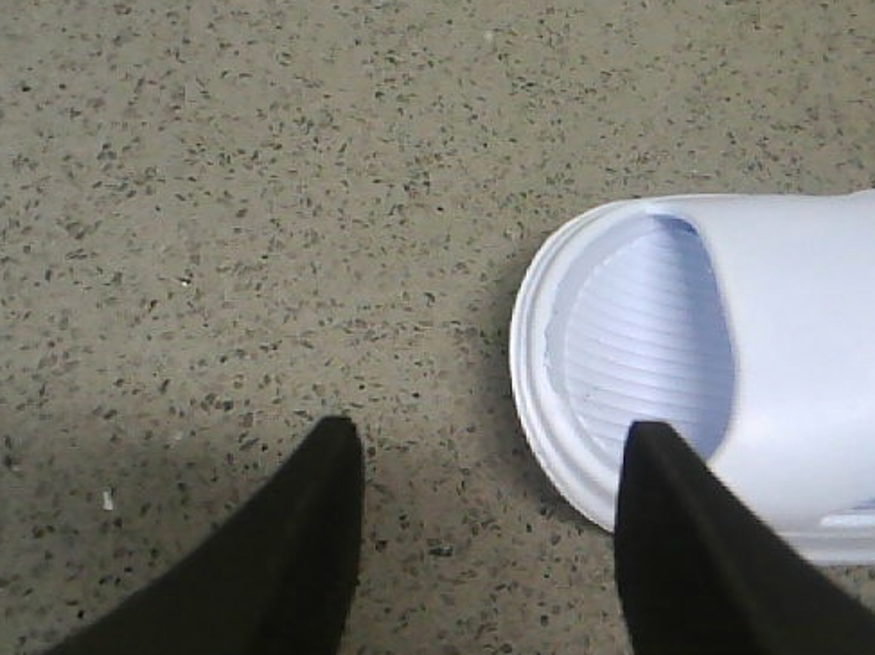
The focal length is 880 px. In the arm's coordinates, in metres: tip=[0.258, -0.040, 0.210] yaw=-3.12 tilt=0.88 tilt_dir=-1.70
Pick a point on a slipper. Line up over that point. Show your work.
Slipper: at (859, 354)
Spot straight below the gripper: (400, 585)
Error right in the image ≈ 0.096 m
Error up in the image ≈ 0.048 m
Image right, in the arm's axes = (cos(yaw), sin(yaw)) = (cos(-3.12), sin(-3.12)) = (-1.000, -0.022)
Image up, in the arm's axes = (-sin(yaw), cos(yaw)) = (0.022, -1.000)
Move = error right × image right + error up × image up = 0.096 × (-1.000, -0.022) + 0.048 × (0.022, -1.000) = (-0.095, -0.050) m
Target = tip + move = (0.258, -0.040) + (-0.095, -0.050) = (0.163, -0.090) m
Distance to move = √((-0.095)² + (-0.050)²) = 0.107 m
Lined up already (within 0.02 m)? 0.107 ≥ 0.02, so no
